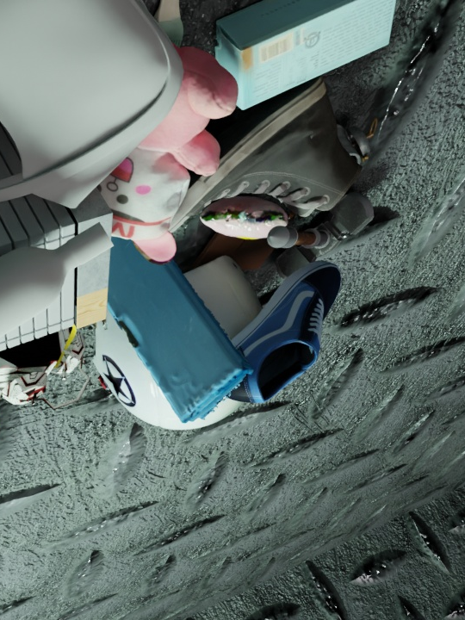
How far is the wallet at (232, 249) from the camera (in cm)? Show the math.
Edge pixels: (190, 268), (274, 250)
Physical size ~ 11.2 cm
Size in the image = sqrt((274 - 190)**2 + (268 - 250)**2) = 86 px
Focal length ~ 790 px
Depth = focal length * physical size / size in the image = 790 * 11.2 / 86 = 102.9 cm
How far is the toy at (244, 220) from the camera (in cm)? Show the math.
Edge pixels: (200, 218), (288, 218)
Physical size ~ 10.5 cm
Size in the image = 288 - 200 = 88 px
Depth = focal length * physical size / size in the image = 790 * 10.5 / 88 = 94.3 cm
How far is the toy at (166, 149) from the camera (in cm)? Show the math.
Edge pixels: (215, 58), (127, 240)
Physical size ~ 18.5 cm
Size in the image = sqrt((215 - 127)**2 + (240 - 58)**2) = 202 px
Depth = focal length * physical size / size in the image = 790 * 18.5 / 202 = 72.4 cm
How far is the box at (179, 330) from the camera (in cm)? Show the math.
Edge pixels: (113, 240), (220, 401)
Physical size ~ 20.7 cm
Size in the image = sqrt((220 - 113)**2 + (401 - 240)**2) = 193 px
Depth = focal length * physical size / size in the image = 790 * 20.7 / 193 = 84.7 cm
